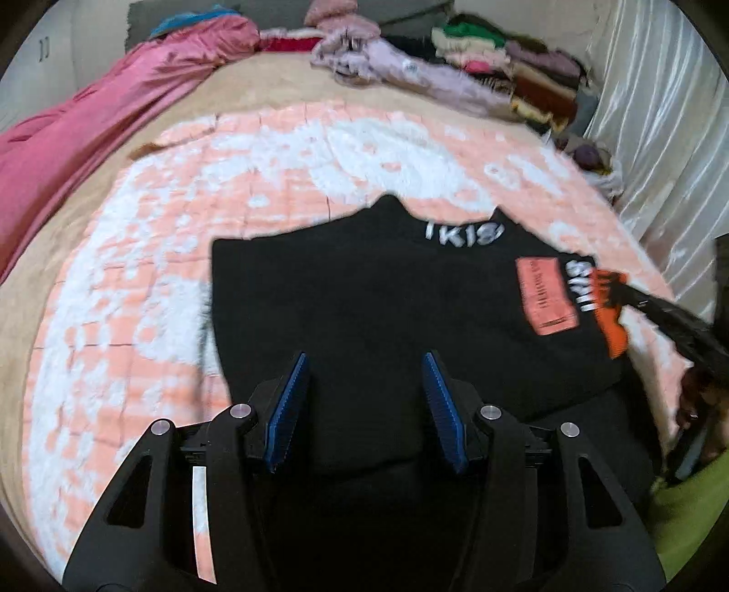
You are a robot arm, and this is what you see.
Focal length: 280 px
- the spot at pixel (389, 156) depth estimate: 0.344 meters
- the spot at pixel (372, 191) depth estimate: 0.290 meters
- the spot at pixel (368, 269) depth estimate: 0.194 meters
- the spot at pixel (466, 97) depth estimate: 0.596 meters
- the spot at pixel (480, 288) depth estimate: 0.210 meters
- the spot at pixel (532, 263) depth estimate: 0.233 meters
